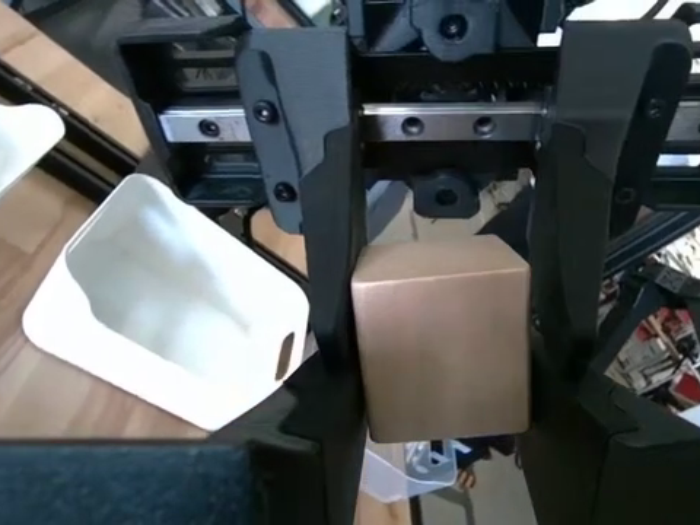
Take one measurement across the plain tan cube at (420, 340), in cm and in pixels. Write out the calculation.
True size ~ 3.1 cm
Edge pixels: (359, 345), (527, 332)
Apparent size = sqrt((527 - 359)**2 + (345 - 332)**2) = 169 px
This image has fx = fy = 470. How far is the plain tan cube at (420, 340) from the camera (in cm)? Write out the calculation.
Depth = focal length * true size / apparent size = 470 * 3.1 / 169 = 8.6 cm
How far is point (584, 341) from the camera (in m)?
0.083
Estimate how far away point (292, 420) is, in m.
0.063
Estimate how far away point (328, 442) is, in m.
0.065
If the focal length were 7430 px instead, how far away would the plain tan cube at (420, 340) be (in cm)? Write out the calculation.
Depth = focal length * true size / apparent size = 7430 * 3.1 / 169 = 136.3 cm
